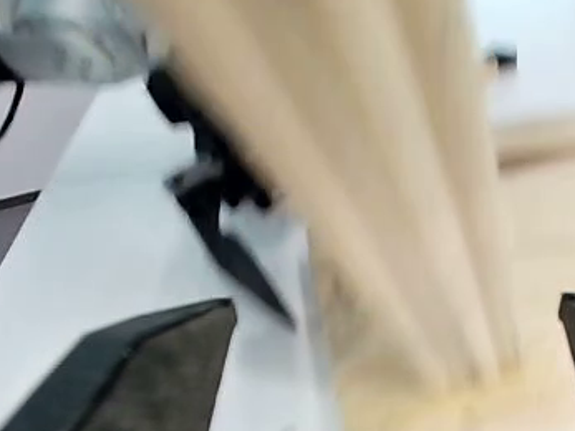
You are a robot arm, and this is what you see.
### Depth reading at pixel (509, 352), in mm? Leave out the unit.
174

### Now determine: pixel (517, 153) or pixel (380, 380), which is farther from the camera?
pixel (517, 153)

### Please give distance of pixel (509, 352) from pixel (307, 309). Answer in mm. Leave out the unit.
105

